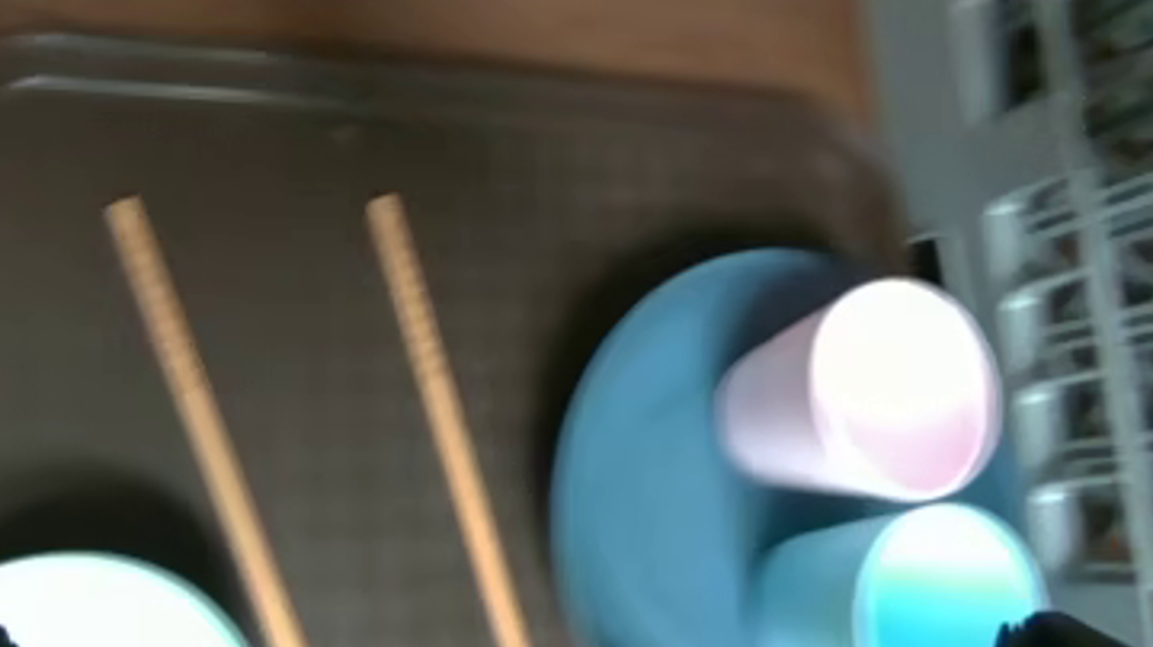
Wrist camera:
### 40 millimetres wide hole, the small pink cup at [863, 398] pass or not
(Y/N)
N

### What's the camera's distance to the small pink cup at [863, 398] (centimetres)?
It's 37.9 centimetres away.

